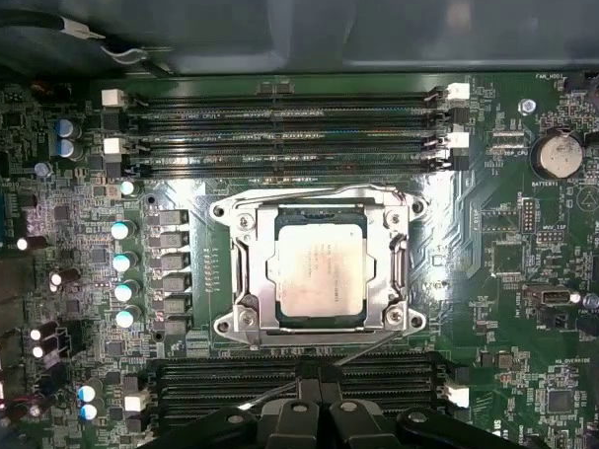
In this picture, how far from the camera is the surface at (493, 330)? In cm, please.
Around 19.6 cm.
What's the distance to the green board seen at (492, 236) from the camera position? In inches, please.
Around 7.6 in.
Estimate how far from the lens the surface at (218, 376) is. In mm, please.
Around 191 mm.
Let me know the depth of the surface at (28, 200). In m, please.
Around 0.183 m.
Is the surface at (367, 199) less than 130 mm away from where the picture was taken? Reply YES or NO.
NO.
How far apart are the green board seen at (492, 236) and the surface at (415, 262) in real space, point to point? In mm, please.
Around 40 mm.
